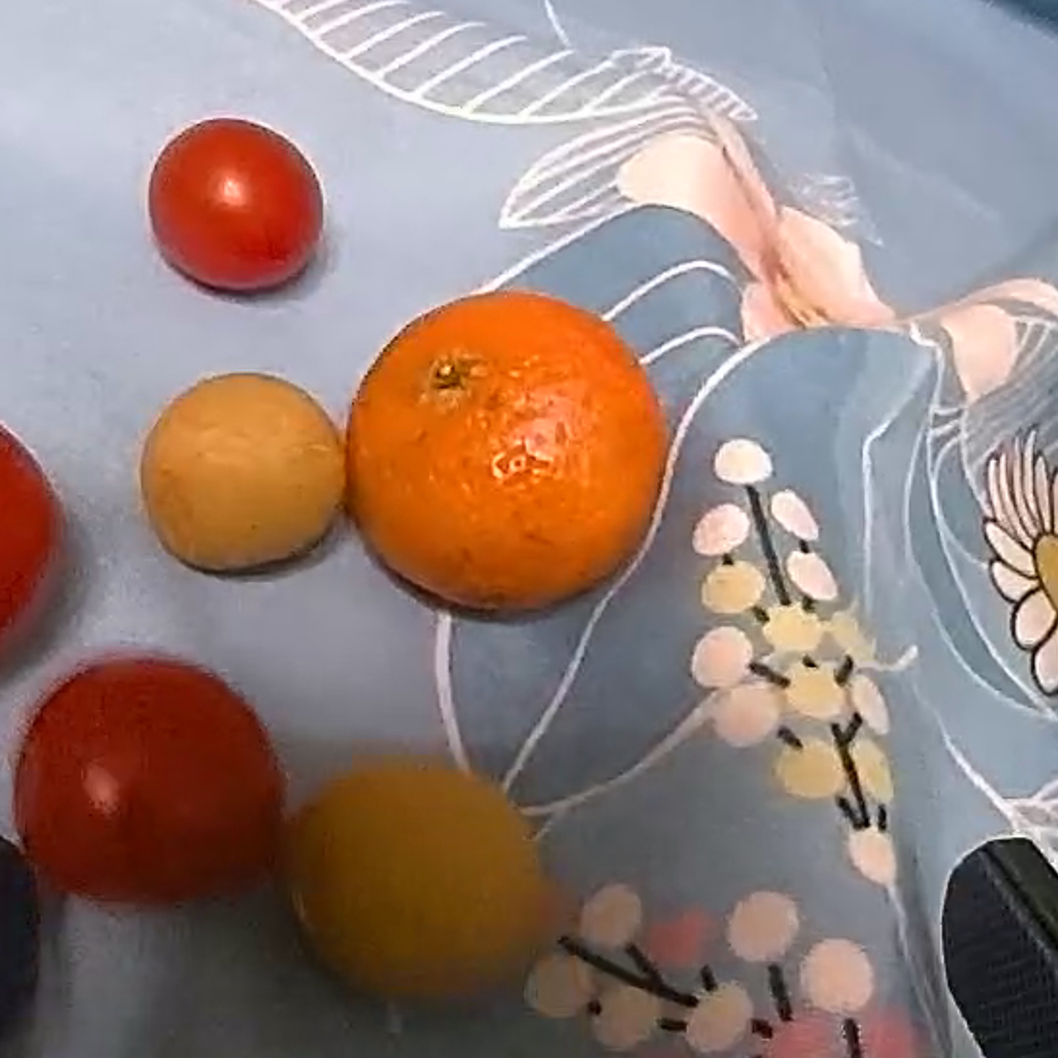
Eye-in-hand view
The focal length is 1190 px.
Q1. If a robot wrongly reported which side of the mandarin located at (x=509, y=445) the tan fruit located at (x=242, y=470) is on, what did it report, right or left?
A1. Right.

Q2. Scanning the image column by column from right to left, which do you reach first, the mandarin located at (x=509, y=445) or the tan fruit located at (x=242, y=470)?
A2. The mandarin.

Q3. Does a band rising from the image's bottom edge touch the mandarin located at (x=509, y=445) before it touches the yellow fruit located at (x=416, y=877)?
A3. No.

